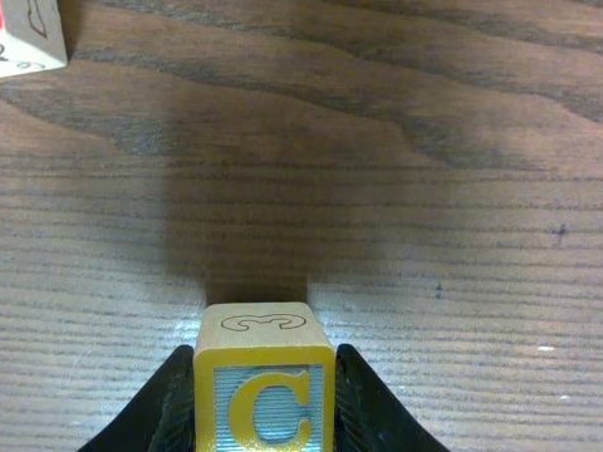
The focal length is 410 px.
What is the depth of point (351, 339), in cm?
12.1
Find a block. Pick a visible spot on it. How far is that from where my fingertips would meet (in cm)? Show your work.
Where the fingertips would meet: at (252, 371), depth ~ 9.5 cm
Block: at (263, 364), depth ~ 8.3 cm
Ahead = object depth - fingertip depth = 8.3 - 9.5 = -1.2 cm
Right of the fingertips ~ 0.2 cm
Down from the fingertips ~ -0.6 cm
Straight-line distance = sqrt(ahead**2 + right**2 + down**2) = sqrt((-1.2)**2 + 0.2**2 + (-0.6)**2) = 1.4 cm
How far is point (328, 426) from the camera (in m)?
0.083
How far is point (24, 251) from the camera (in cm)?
11.6
